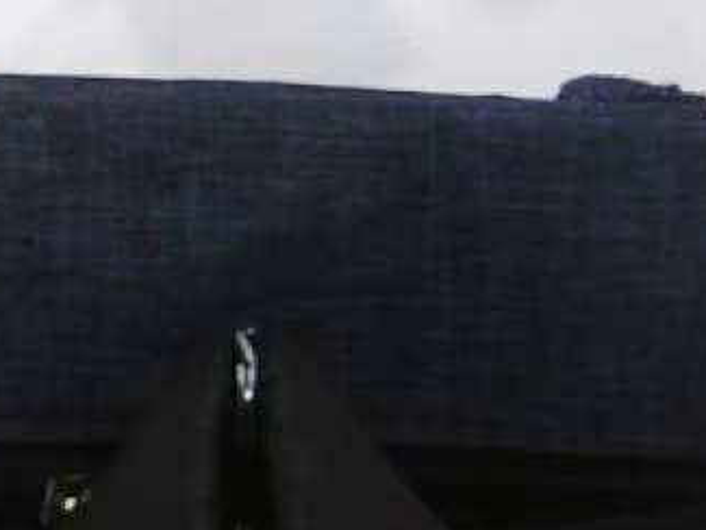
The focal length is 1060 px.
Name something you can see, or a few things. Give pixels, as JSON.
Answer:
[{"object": "bag", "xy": [422, 224]}]

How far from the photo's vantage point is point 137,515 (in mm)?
83

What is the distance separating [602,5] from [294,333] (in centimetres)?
35.7

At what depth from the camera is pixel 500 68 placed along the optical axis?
41.9cm

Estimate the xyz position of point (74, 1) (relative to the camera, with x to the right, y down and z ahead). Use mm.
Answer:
(-116, -110, 432)

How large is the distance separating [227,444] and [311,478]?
1.2cm

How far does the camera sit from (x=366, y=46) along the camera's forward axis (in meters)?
0.42

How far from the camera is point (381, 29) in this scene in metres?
0.43

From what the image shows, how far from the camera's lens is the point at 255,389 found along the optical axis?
0.11 m

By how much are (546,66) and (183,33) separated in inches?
5.69

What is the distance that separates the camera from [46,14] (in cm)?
42.8

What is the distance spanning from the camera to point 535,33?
42.9 centimetres

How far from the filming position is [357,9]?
435 mm

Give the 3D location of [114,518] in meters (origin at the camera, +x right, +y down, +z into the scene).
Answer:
(-0.018, 0.020, 0.083)

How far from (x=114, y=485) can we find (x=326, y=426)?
2.0 centimetres
